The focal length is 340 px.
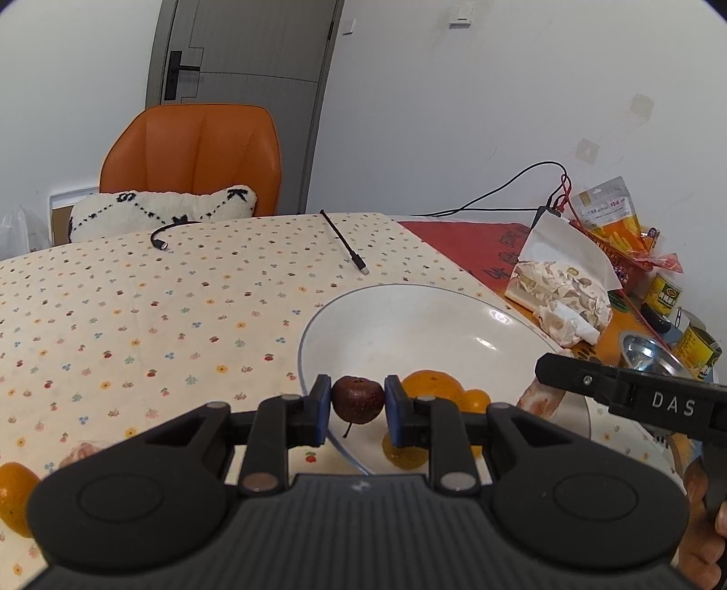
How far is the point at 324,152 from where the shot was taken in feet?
5.21

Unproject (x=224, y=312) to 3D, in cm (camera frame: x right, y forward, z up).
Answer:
(-11.7, 27.5, -0.7)

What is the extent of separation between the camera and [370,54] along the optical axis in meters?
1.17

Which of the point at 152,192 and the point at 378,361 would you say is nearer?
the point at 378,361

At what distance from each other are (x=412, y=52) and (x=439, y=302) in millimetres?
1176

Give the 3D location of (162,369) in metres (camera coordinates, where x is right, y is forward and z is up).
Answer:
(-0.140, 0.207, -0.047)

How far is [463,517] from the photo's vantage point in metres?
0.05

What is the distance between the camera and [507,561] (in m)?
0.04

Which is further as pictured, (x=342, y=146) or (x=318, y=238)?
(x=342, y=146)

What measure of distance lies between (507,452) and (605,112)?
2.903ft

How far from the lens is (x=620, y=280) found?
1.735 feet

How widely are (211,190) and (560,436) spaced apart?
86.6 centimetres

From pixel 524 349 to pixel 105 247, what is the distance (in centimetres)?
47.0

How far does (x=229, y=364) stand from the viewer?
0.23 metres

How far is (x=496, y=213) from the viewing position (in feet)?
2.91

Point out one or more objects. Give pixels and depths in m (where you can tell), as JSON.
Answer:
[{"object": "orange fruit", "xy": [16, 493]}, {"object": "orange chair", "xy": [191, 159], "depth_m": 0.724}, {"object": "small dark red fruit", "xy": [357, 398], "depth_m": 0.141}, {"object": "white plate", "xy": [409, 313], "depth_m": 0.283}]

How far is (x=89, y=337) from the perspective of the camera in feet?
0.68

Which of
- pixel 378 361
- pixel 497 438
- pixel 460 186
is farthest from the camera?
pixel 460 186
